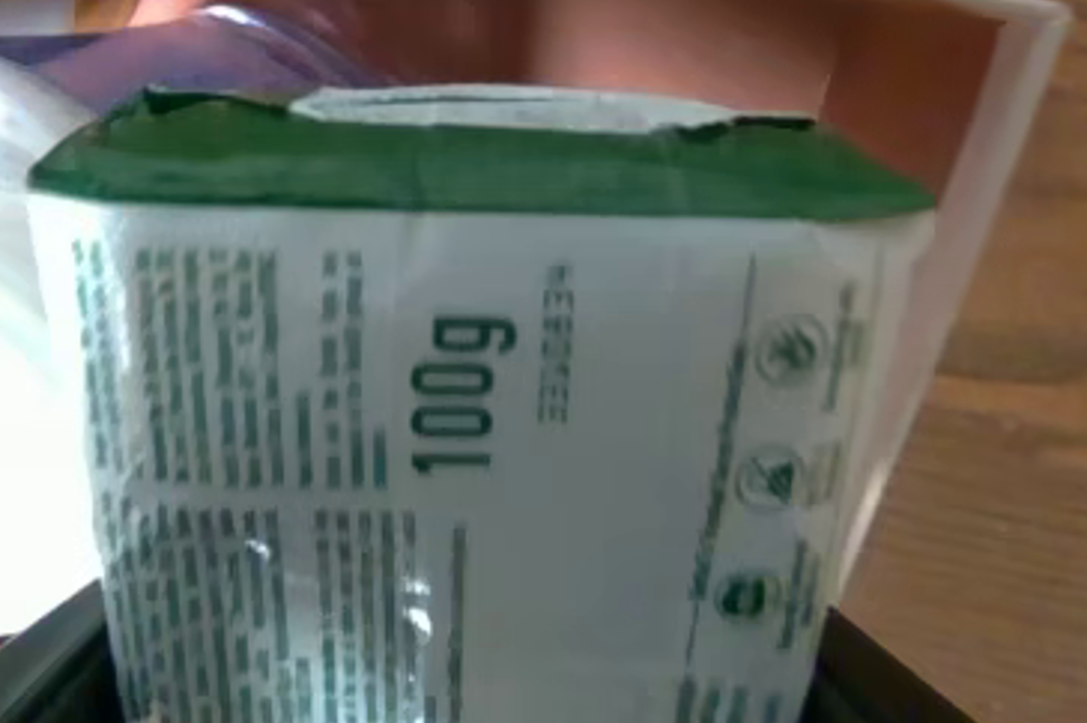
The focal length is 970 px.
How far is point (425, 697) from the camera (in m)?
0.07
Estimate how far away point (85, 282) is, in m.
0.06
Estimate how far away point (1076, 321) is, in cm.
18.6
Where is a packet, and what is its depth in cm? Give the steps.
Location: (473, 324)
Endpoints: (88, 452), (861, 452)
Span in the image = 861 − 88 = 773 px
True span ≈ 4.8 cm
Depth = focal length × true span ÷ span in the image = 970 × 4.8 ÷ 773 = 6.0 cm
